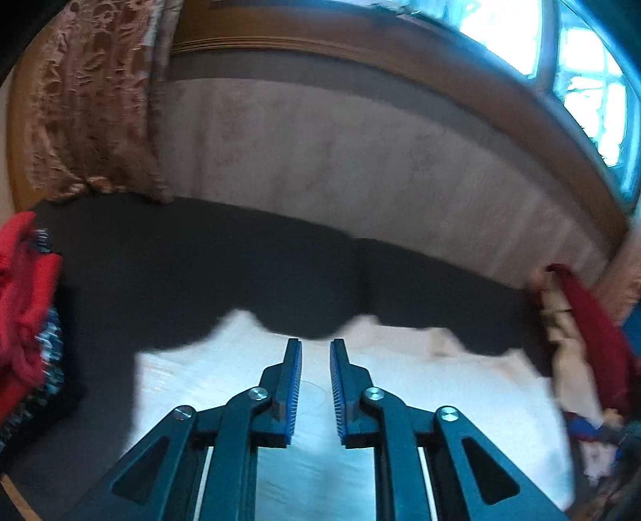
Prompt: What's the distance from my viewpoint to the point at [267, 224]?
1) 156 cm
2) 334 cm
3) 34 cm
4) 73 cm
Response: 3

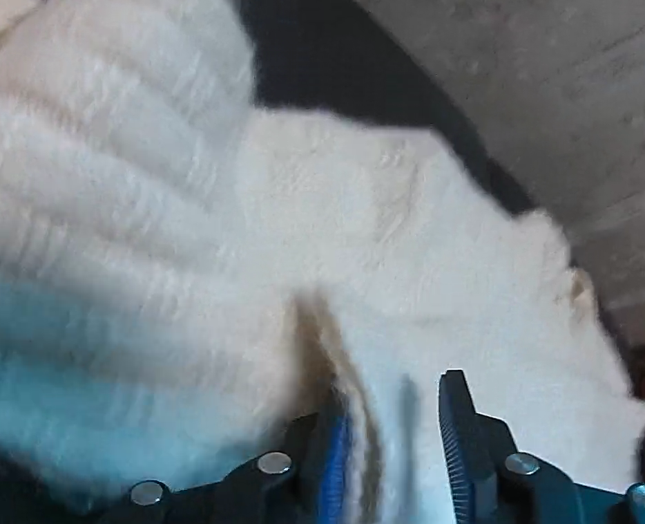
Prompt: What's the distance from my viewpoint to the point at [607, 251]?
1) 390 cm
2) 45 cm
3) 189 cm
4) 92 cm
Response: 2

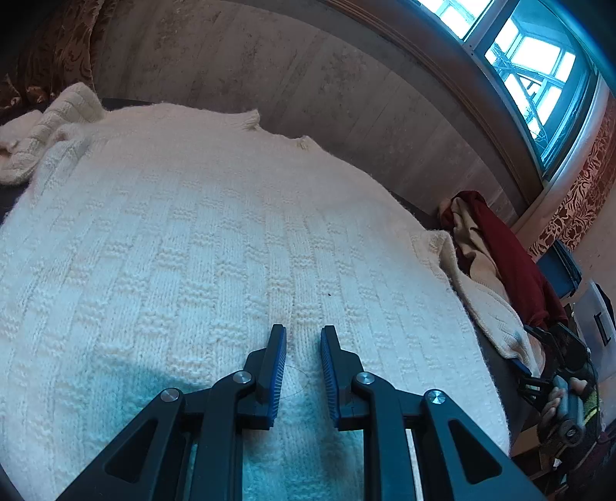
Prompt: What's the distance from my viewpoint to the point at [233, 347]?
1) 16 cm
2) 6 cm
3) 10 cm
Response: 3

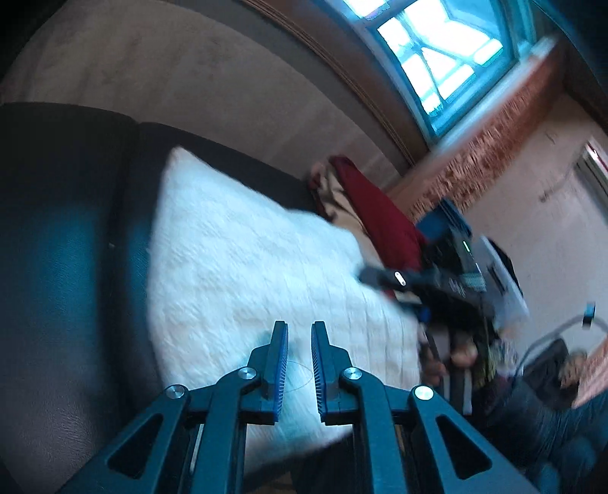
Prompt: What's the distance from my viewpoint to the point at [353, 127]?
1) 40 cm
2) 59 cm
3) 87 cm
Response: 2

